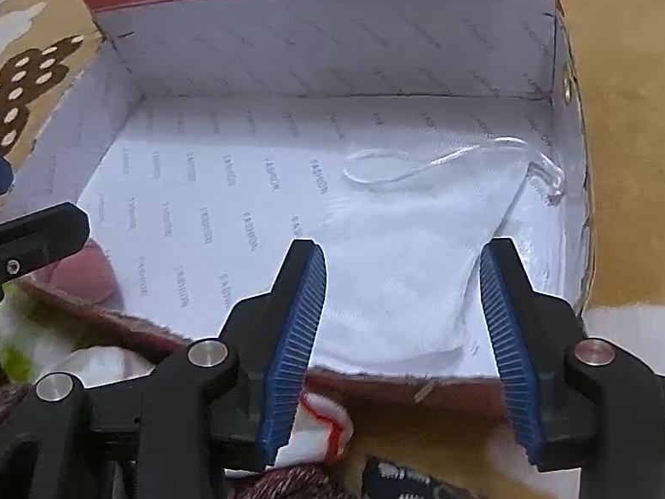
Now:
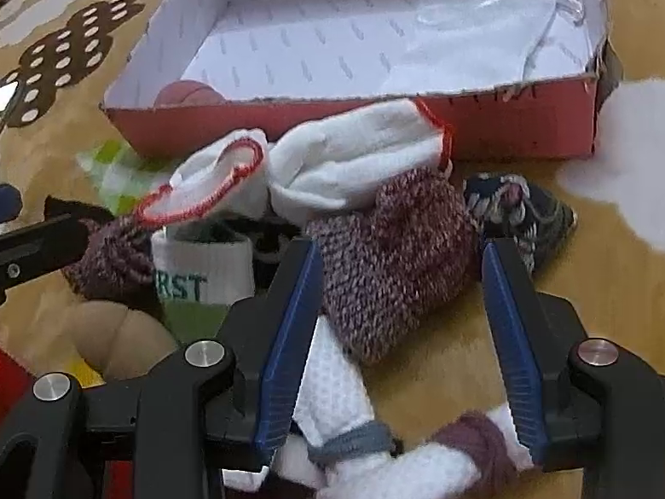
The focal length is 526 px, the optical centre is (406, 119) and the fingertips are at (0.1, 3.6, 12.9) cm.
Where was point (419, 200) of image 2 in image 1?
out of view
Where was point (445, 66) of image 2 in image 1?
[372, 253]
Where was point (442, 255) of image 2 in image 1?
out of view
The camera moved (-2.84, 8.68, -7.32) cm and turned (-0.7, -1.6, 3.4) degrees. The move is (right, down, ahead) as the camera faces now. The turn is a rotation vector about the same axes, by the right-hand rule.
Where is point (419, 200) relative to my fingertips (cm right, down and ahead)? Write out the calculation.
Match in image 1: out of view, so can't triangulate
Depth by eye ≈ 19.2 cm
Right of the camera = (x - centre x) · depth / focal length = (419 - 406) · 19.2 / 526 = 0.5 cm
Down from the camera = (y - centre y) · depth / focal length = (200 - 119) · 19.2 / 526 = 3.0 cm
Offset = (right, down, depth) - fingertips = (0.5, 3.0, 19.2) - (0.1, 3.6, 12.9) = (0.4, -0.6, 6.3) cm
Would closing now pinch that exact spot? no
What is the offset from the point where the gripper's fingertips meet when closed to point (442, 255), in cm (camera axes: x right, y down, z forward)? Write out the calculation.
Match in image 1: out of view, so can't triangulate
Depth by eye ≈ 18.4 cm
Right of the camera = (x - centre x) · depth / focal length = (442 - 406) · 18.4 / 526 = 1.3 cm
Down from the camera = (y - centre y) · depth / focal length = (255 - 119) · 18.4 / 526 = 4.8 cm
Offset = (right, down, depth) - fingertips = (1.3, 4.8, 18.4) - (0.1, 3.6, 12.9) = (1.2, 1.2, 5.5) cm
Would closing now pinch that exact spot? no
